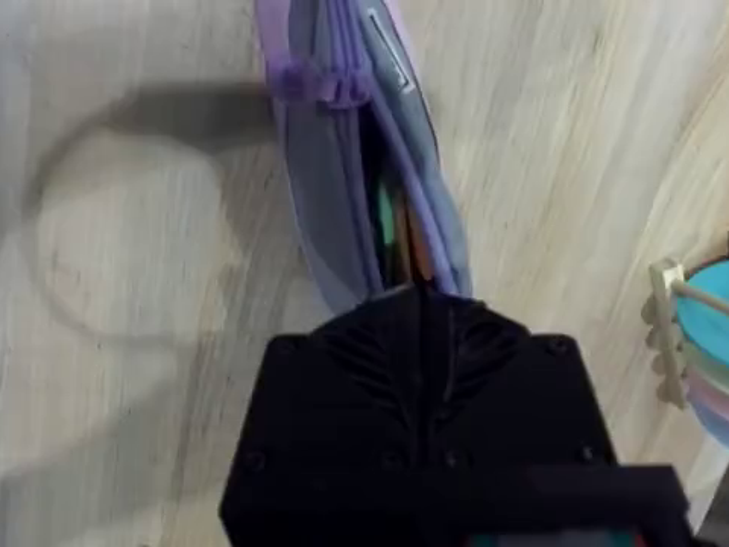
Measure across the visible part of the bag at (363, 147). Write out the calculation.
Actual size ≈ 6.4 cm
Edge pixels: (287, 164), (433, 133)
Apparent size = √((433 − 287)² + (164 − 133)²) = 149 px
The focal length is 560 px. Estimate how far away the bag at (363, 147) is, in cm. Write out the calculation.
Distance from the camera = focal length × actual size / apparent size = 560 × 6.4 / 149 = 24.1 cm
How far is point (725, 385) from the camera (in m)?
0.342
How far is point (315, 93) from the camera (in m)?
0.208
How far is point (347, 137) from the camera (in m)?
0.221
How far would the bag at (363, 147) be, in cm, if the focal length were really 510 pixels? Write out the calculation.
Distance from the camera = focal length × actual size / apparent size = 510 × 6.4 / 149 = 21.9 cm
